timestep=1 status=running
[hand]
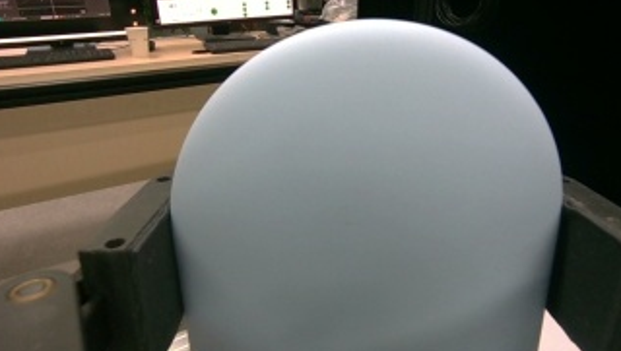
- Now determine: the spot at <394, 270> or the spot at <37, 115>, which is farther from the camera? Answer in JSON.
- {"result": "spot at <37, 115>"}
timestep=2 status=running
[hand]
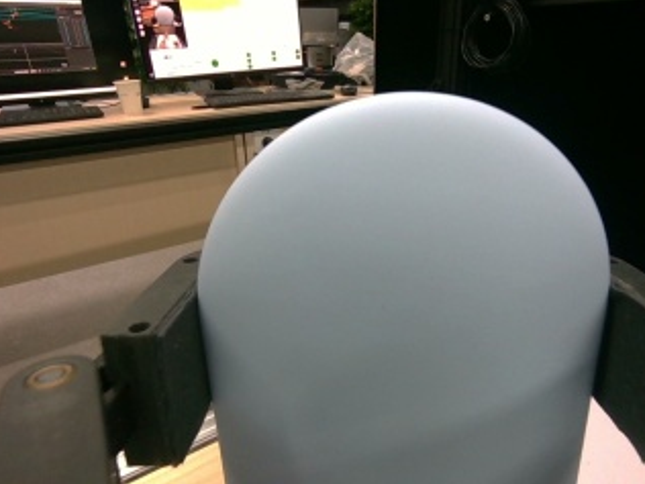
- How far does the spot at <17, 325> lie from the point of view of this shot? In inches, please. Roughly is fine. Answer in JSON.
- {"result_in": 68}
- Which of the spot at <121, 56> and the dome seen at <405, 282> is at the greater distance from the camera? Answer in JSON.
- {"result": "spot at <121, 56>"}
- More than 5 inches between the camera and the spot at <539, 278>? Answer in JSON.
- {"result": false}
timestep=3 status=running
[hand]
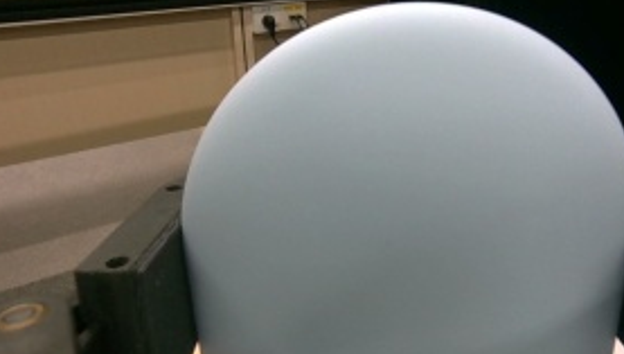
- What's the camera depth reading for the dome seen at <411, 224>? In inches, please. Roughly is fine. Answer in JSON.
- {"result_in": 3}
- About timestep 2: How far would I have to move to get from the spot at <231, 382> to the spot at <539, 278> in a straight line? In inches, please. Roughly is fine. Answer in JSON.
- {"result_in": 2}
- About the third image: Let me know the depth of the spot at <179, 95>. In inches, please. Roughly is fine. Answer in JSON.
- {"result_in": 58}
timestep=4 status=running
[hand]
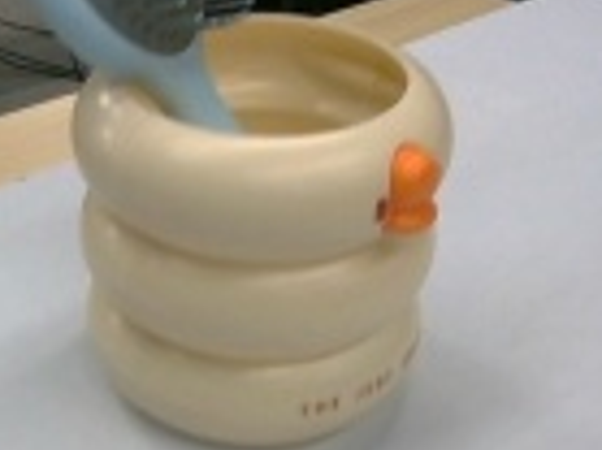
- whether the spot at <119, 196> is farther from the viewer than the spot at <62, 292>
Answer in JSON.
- {"result": false}
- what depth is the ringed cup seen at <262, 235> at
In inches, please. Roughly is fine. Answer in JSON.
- {"result_in": 9}
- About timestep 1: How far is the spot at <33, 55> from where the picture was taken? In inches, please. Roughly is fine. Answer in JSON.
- {"result_in": 56}
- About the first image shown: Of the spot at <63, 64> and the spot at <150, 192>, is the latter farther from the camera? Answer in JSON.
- {"result": false}
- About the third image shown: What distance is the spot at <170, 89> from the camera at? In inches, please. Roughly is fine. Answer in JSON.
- {"result_in": 58}
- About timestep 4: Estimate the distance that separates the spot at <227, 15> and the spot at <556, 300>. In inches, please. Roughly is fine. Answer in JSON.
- {"result_in": 7}
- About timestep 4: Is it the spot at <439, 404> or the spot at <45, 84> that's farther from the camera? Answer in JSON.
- {"result": "spot at <45, 84>"}
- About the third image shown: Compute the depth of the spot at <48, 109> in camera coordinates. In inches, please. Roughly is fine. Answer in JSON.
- {"result_in": 53}
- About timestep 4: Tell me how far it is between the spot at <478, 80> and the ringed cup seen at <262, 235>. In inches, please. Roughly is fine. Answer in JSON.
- {"result_in": 12}
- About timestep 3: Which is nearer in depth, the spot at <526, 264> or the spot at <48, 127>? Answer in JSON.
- {"result": "spot at <526, 264>"}
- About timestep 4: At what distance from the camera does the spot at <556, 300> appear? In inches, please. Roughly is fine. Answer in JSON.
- {"result_in": 14}
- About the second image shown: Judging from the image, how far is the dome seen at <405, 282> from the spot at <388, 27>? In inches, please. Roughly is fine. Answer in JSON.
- {"result_in": 50}
